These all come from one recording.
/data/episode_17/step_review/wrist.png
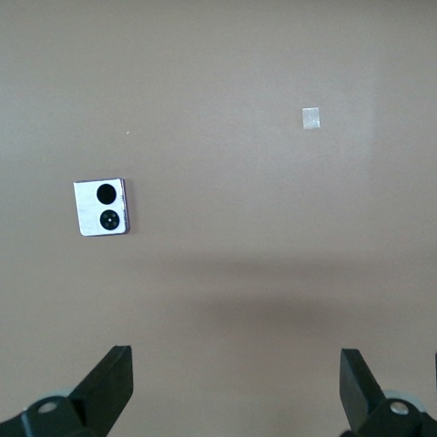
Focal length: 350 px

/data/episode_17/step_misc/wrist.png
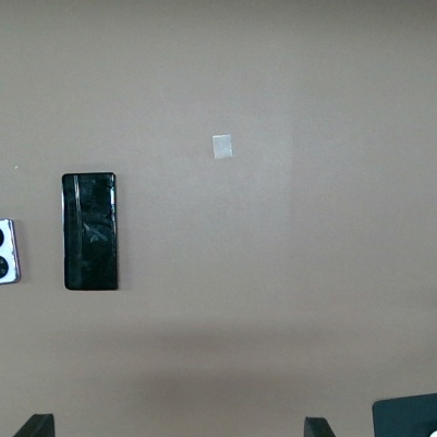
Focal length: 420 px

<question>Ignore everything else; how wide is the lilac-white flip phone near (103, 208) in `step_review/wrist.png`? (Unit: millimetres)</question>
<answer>79 mm</answer>
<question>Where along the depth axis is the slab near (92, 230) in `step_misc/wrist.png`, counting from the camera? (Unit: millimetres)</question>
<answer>567 mm</answer>
